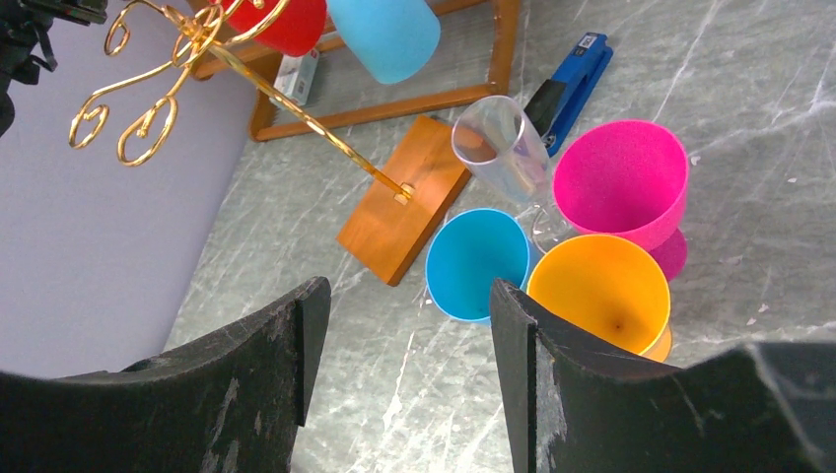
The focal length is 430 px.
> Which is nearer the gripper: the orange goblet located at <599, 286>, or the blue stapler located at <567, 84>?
orange goblet
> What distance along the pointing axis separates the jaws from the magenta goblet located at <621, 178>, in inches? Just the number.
6.6
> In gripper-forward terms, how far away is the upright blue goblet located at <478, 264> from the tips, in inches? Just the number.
5.4
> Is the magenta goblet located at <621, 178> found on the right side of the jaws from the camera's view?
yes
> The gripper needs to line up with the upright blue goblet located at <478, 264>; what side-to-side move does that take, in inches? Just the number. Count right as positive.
+2.0
